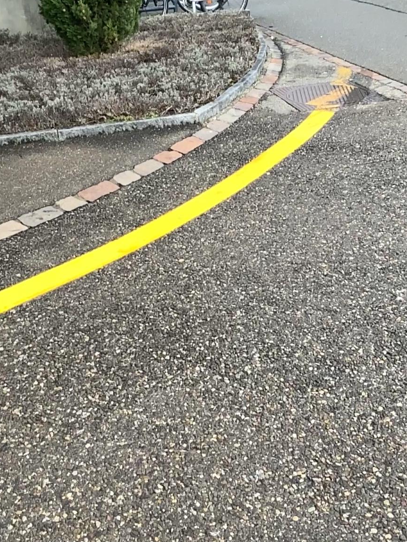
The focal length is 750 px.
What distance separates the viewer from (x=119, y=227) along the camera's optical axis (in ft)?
11.9

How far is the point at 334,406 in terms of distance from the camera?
2.34 meters

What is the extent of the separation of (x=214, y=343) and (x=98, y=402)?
1.62ft

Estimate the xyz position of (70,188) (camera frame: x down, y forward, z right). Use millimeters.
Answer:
(-451, 4085, -727)

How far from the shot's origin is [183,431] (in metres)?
2.28

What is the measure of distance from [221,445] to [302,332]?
665 millimetres

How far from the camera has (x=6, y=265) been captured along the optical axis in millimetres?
3308

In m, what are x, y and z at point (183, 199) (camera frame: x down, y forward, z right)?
(-0.38, 3.89, -0.11)

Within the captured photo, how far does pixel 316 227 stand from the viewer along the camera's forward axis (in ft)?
11.5

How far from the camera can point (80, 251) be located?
341 cm

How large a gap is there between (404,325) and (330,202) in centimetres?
117

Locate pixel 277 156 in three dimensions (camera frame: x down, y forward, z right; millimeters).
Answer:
(-665, 4321, 433)

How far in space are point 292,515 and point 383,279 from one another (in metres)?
1.33

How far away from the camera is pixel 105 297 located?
3.06 metres

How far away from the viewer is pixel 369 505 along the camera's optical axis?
197 centimetres

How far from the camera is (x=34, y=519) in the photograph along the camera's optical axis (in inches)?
78.3
